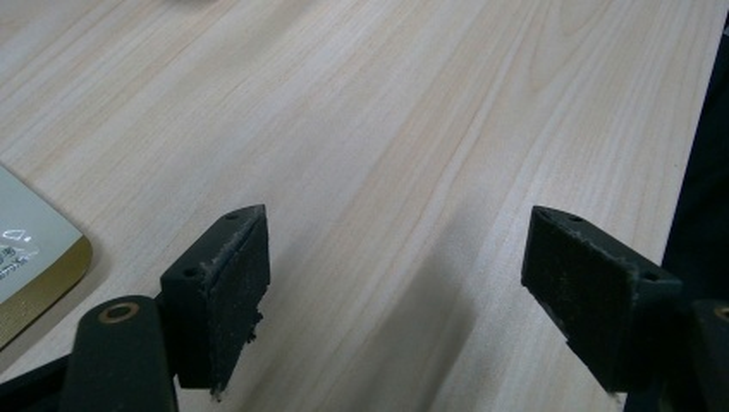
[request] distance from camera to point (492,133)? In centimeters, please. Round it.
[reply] 14 cm.
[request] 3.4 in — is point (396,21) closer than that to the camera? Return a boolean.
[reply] False
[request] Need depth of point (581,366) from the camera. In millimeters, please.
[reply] 117 mm.
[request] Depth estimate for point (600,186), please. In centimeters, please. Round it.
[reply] 14 cm.
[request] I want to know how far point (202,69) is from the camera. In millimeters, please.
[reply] 136 mm.
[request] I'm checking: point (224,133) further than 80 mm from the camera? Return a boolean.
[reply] True
